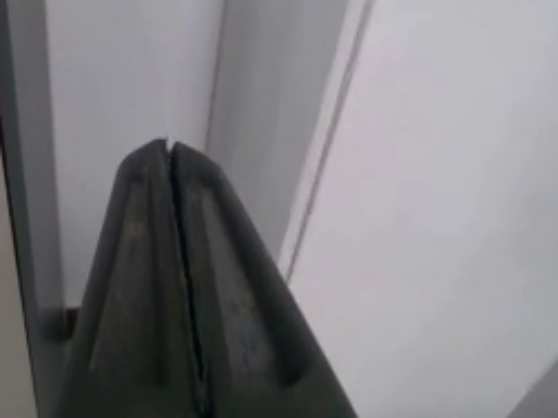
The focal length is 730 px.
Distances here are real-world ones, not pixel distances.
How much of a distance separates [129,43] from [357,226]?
0.319 m

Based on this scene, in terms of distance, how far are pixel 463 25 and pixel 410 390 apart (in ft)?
1.262

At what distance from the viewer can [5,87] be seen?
369 millimetres

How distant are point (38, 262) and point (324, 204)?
213 mm

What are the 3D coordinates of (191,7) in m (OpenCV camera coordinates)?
(-0.083, -0.189, 0.675)

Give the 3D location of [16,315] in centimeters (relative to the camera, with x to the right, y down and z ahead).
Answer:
(-19.7, 8.1, 51.8)

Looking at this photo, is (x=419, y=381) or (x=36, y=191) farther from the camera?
(x=419, y=381)

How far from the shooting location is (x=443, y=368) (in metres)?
0.665

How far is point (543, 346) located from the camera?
65.8 cm

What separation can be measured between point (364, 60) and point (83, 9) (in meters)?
0.352

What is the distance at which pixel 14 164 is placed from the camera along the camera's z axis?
40.8 cm

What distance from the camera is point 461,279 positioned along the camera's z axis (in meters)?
0.569

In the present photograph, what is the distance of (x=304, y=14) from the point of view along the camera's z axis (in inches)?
17.44

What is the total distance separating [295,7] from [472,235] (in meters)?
0.198

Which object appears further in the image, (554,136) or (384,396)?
(384,396)

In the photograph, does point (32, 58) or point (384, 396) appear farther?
point (384, 396)

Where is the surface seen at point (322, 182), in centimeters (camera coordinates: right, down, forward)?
(2.3, -1.7, 46.8)

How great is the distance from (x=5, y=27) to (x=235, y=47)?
1.009ft

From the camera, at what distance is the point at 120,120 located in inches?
29.75

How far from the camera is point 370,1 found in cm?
37.9

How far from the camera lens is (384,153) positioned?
46.0 centimetres
